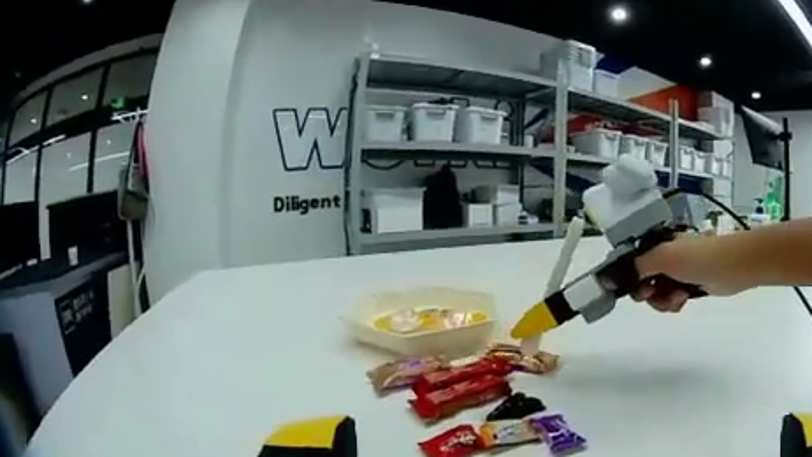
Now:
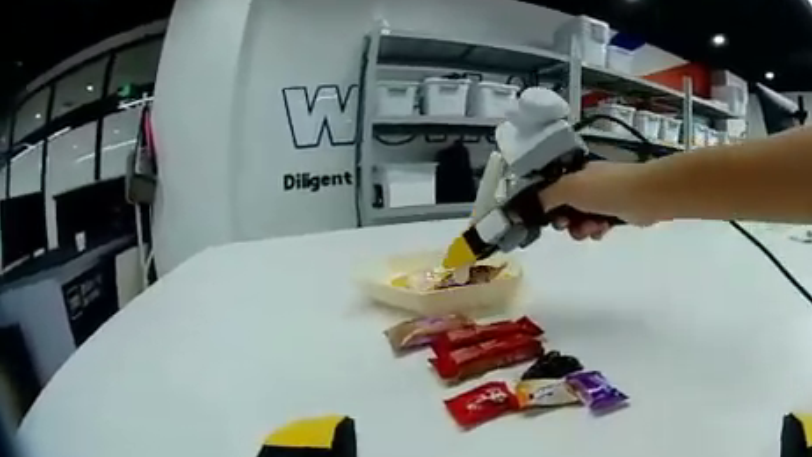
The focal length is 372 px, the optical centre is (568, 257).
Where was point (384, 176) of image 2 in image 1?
[372, 201]
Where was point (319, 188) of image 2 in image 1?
[307, 211]
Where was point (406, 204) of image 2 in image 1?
[394, 230]
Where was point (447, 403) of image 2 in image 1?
[422, 445]
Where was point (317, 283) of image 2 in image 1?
[305, 318]
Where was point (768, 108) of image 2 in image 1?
[753, 129]
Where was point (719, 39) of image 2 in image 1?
[706, 61]
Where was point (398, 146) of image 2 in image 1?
[386, 171]
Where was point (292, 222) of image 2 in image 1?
[282, 244]
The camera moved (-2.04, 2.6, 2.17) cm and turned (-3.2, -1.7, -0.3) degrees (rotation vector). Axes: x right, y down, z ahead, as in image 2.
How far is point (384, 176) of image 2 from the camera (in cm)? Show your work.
Match in image 1: (372, 201)
Lens distortion: too large to triangulate
Estimated depth ~ 213.5 cm
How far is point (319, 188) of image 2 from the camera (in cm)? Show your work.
Match in image 1: (307, 211)
Lens distortion: too large to triangulate
Estimated depth ~ 217.7 cm
